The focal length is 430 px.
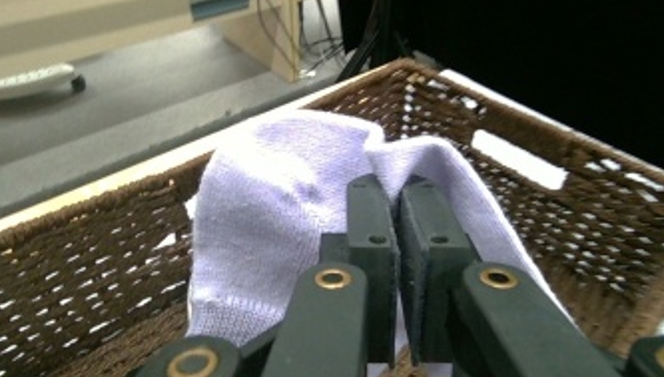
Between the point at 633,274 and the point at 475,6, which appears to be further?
the point at 475,6

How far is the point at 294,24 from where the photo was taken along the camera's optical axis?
5.673 feet

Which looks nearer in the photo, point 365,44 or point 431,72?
point 431,72

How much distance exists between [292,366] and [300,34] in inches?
73.94

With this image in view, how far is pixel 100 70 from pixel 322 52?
0.993 meters

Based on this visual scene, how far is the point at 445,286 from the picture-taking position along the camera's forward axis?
0.079 m

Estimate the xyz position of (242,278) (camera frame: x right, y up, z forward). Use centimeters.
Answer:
(-2.5, -2.5, 12.3)

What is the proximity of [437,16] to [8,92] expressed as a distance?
5.217ft

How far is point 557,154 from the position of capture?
0.316 metres

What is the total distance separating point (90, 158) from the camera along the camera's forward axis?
4.912 ft

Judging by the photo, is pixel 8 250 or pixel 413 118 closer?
pixel 8 250

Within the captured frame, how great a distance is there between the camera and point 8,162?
147.8cm

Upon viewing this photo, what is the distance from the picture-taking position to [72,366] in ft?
0.984

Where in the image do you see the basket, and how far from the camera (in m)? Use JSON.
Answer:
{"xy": [609, 194], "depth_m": 0.300}

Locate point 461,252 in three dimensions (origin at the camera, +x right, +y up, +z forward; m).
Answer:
(0.023, -0.012, 0.077)

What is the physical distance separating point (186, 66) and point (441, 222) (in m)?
2.087

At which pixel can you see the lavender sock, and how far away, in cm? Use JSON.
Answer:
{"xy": [280, 216], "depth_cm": 11.7}

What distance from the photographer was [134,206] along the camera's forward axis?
0.923 ft

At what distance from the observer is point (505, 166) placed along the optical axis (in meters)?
0.357
